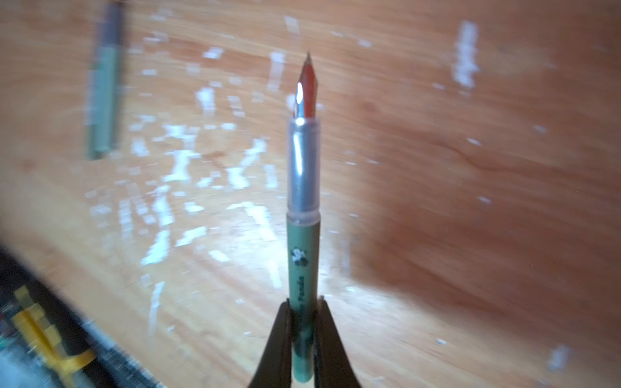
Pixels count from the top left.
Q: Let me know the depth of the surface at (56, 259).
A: ~0.246 m
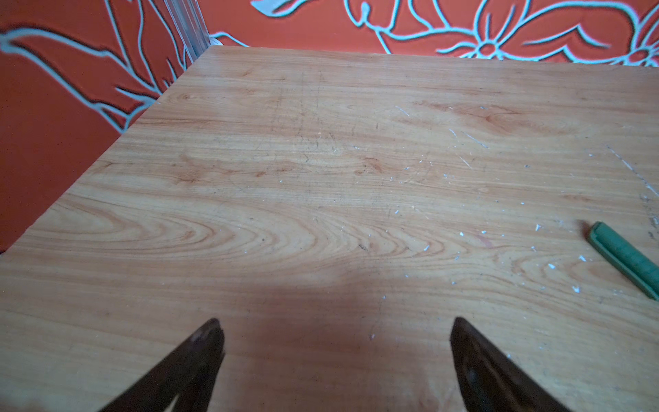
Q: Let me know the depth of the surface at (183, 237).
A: ~0.190 m
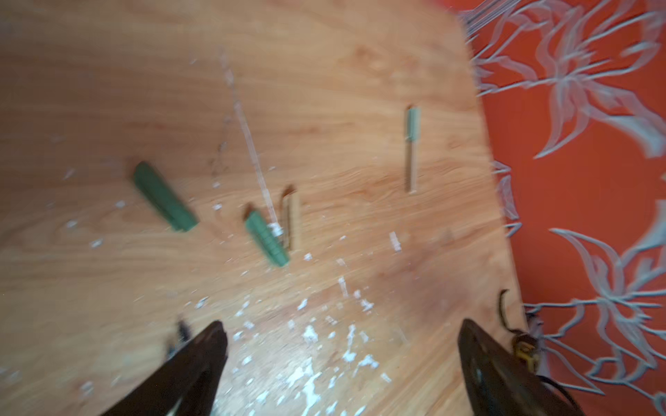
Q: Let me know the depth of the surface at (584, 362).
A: ~0.537 m
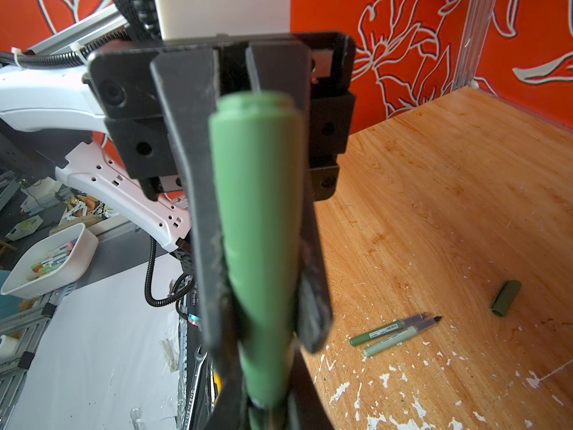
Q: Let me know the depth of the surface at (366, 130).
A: ~0.703 m
